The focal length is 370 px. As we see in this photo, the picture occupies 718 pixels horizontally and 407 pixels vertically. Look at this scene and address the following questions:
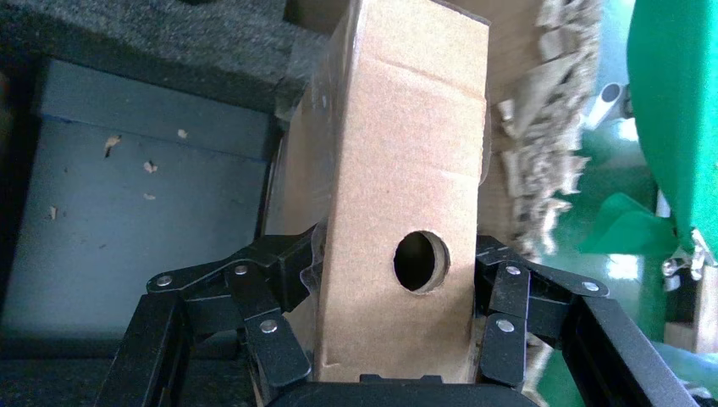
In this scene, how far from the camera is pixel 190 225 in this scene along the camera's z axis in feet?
1.053

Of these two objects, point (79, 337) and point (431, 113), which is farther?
point (79, 337)

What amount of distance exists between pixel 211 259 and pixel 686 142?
68.4 centimetres

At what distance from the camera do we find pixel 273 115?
1.055 feet

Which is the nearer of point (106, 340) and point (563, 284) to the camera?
point (563, 284)

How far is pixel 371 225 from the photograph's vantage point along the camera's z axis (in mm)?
112

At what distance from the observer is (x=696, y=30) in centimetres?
55.6

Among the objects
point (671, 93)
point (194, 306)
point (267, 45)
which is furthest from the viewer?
point (671, 93)

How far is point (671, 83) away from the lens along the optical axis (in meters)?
0.578

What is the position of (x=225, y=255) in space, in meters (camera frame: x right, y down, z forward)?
(-0.123, 0.043, 0.333)

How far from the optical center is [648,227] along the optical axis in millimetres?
598

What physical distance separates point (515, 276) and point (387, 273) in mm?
38

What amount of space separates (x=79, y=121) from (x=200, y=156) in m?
0.087

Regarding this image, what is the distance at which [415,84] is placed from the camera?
0.389 ft

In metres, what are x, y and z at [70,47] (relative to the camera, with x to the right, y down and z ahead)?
(-0.191, -0.105, 0.240)

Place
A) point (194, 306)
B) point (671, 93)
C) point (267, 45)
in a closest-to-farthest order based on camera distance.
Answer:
point (194, 306)
point (267, 45)
point (671, 93)

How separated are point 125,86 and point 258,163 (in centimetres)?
11.6

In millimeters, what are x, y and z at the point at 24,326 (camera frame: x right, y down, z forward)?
(-258, 91, 281)

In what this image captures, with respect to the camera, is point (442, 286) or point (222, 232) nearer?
point (442, 286)

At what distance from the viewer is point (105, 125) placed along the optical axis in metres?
0.276

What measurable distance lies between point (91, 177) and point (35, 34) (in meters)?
0.108

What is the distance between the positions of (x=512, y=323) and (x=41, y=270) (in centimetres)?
34.5

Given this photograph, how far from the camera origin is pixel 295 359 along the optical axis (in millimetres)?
77
